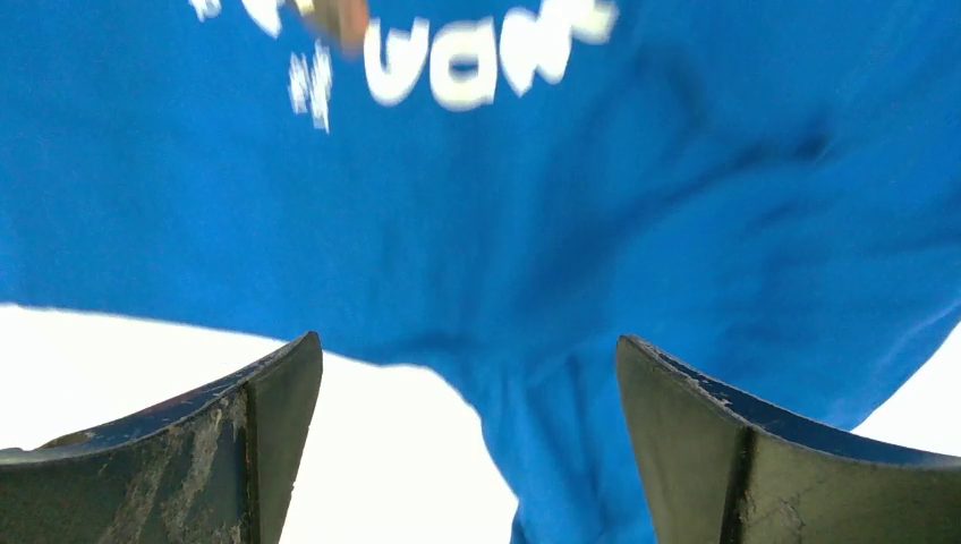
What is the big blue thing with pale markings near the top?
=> A piece of fabric, possibly a shirt
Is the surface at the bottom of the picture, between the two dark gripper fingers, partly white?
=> Yes, partly white
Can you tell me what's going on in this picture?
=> Two dark, worn gripper fingers are held over a wrinkled blue cloth with white lettering, which lies on a bright white surface.
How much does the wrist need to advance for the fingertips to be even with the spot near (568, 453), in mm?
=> Estimated 10 mm.
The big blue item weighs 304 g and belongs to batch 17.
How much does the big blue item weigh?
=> 304 g
